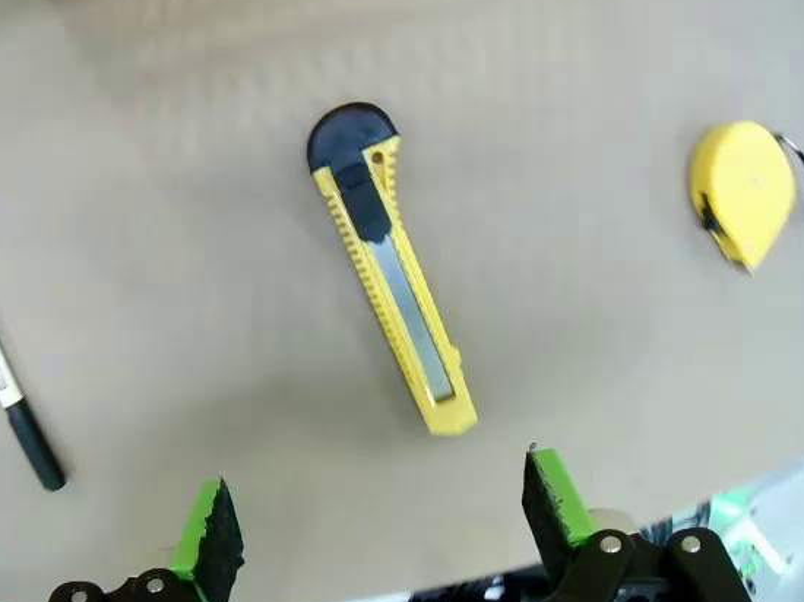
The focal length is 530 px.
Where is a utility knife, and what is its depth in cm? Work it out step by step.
Pixel: (392, 311)
Edges: (340, 105), (433, 434)
Size in pixels = √((433 - 340)² + (434 - 105)²) = 342 px
Physical size ≈ 14.5 cm
Distance from the camera = focal length · physical size / size in pixels = 530 · 14.5 / 342 = 22.5 cm
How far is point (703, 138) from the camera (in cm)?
20.4
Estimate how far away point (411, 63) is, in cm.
20.0
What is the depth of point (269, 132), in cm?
20.6
